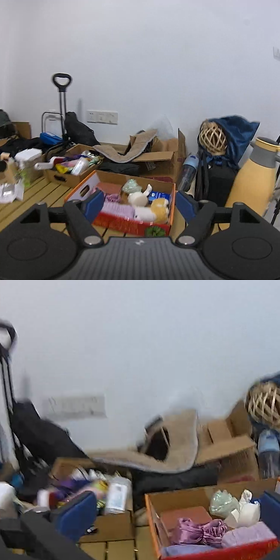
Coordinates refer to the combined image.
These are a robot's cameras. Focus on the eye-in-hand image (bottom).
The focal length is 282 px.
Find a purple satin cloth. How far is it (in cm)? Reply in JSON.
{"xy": [203, 529], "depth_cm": 51.9}
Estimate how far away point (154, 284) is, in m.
1.020
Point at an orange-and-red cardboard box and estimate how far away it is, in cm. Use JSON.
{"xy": [218, 555], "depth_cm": 40.7}
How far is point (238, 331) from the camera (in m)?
1.124
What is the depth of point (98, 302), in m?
0.995
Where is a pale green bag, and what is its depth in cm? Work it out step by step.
Pixel: (222, 502)
Edge pixels: (211, 515), (231, 494)
Span in the image = √((231 − 211)² + (515 − 494)²) = 29 px
True span ≈ 6.3 cm
Depth = focal length × true span / span in the image = 282 × 6.3 / 29 = 61.3 cm
